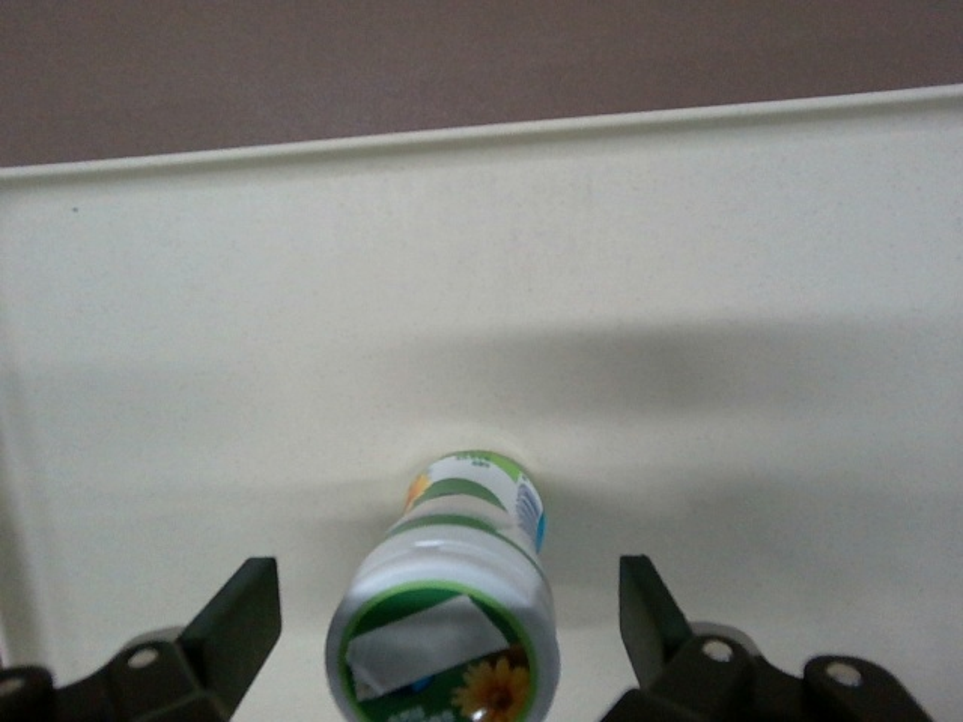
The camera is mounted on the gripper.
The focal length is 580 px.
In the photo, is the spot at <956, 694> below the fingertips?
Yes.
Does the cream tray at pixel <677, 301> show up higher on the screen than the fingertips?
Yes.
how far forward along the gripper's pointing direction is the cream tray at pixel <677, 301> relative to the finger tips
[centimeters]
5.2 cm forward.
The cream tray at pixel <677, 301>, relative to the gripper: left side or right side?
Looks like right.
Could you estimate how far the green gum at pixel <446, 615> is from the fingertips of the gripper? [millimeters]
roughly 33 mm
